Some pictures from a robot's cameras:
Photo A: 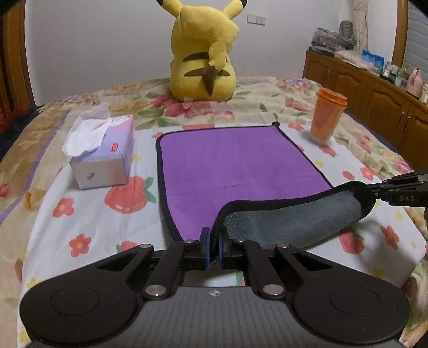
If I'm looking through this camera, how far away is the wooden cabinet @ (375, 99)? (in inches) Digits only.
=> 38.4
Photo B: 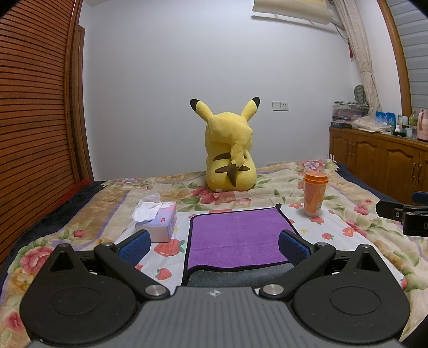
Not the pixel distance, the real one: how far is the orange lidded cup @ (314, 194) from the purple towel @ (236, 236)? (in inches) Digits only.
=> 10.9
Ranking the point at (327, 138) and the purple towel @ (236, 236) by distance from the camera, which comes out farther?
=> point at (327, 138)
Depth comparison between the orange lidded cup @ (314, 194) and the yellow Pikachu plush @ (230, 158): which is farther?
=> yellow Pikachu plush
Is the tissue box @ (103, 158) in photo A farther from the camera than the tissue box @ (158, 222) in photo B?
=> nope
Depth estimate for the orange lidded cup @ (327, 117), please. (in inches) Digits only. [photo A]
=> 15.7
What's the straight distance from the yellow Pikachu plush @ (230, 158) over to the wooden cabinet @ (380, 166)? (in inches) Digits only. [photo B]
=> 50.5
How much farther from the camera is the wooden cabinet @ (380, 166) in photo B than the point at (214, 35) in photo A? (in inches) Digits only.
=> 27.8
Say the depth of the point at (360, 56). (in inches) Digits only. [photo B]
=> 50.0
